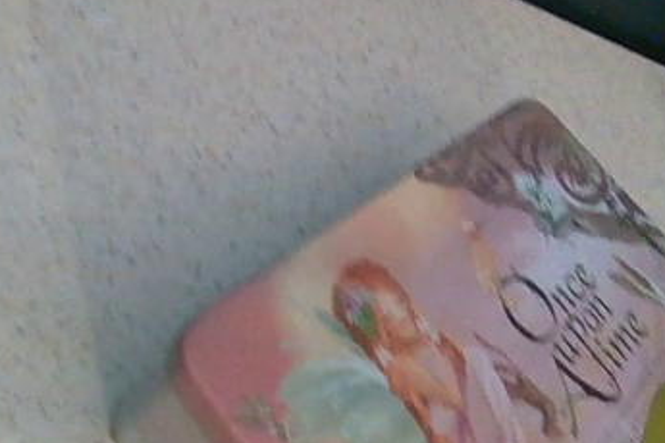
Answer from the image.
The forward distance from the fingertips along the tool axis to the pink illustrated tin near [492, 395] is 12 cm.
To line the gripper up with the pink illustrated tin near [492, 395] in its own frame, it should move 8 cm right and 12 cm down.
